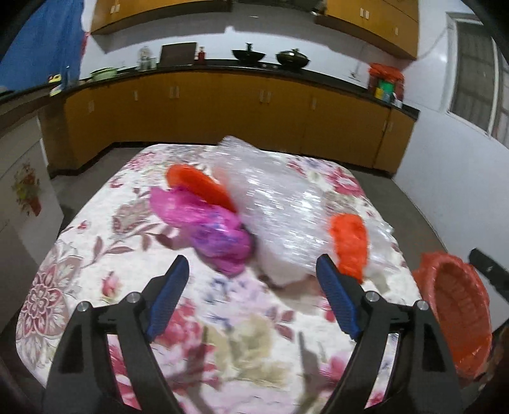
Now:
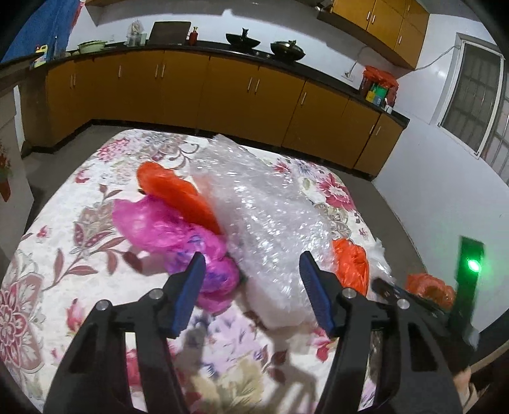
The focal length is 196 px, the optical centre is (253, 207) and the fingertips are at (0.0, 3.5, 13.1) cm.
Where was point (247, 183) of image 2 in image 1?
[255, 170]
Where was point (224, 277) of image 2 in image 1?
[240, 243]
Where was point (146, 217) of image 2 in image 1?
[175, 202]
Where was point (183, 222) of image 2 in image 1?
[205, 204]
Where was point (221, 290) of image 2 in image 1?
[237, 254]
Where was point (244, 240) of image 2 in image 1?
[255, 214]
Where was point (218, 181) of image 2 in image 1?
[232, 170]
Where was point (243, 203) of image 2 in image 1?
[253, 185]
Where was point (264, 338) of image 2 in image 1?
[274, 298]
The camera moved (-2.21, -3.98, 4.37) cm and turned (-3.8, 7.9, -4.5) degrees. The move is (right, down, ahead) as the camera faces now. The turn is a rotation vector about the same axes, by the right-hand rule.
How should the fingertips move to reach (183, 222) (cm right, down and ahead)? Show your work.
Match in image 1: (205, 204)
Lens distortion: small
Corrected for the turn = (205, 204) rotated by (3.8, -7.9, 4.5) degrees = (176, 185)
Disparity in y = 185 - 222 = -37 px
Pixels from centre = 185 - 207 = -22 px
Depth = (focal length × move down - pixels from centre × move ahead) / disparity = (196 × (-3.98) - (-22) × 4.37) / (-37) = (-780.08 - (-96.14)) / (-37) = -683.94 / (-37) = 18.5 cm
Right of the camera ≈ -6.9 cm
Down from the camera ≈ 1.4 cm
From the fingertips = (right, down, depth) - fingertips = (-6.9, 1.4, 18.5) - (0.0, 3.5, 13.1) = (-6.9, -2.1, 5.4) cm
Between the fingers? no
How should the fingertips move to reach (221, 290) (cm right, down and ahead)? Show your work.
Match in image 1: (237, 254)
Lens distortion: too large to triangulate
Depth ≈ 15.9 cm
Right of the camera ≈ -2.7 cm
Down from the camera ≈ 7.3 cm
From the fingertips = (right, down, depth) - fingertips = (-2.7, 7.3, 15.9) - (0.0, 3.5, 13.1) = (-2.7, 3.8, 2.8) cm
Between the fingers? no
